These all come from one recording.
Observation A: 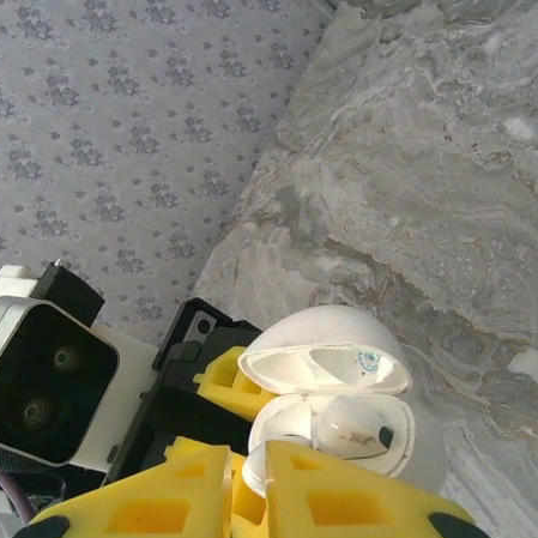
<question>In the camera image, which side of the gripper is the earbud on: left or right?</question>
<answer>right</answer>
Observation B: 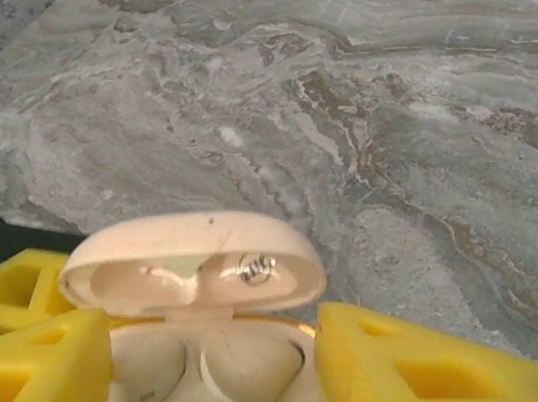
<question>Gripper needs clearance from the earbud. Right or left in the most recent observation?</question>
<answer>right</answer>
